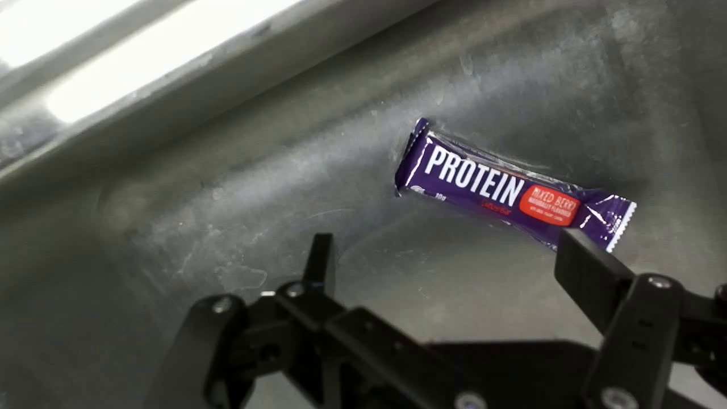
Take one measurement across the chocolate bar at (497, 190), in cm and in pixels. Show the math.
Real size ≈ 13.9 cm
Edges: (404, 153), (618, 239)
Apparent size = √((618 - 404)² + (239 - 153)²) = 231 px
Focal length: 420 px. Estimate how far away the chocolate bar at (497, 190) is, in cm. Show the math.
Depth = focal length × real size / apparent size = 420 × 13.9 / 231 = 25.3 cm
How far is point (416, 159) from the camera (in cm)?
25.0
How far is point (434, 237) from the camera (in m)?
0.280
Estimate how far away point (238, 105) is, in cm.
25.6
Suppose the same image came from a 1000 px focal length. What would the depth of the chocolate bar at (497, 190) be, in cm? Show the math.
Depth = focal length × real size / apparent size = 1000 × 13.9 / 231 = 60.2 cm
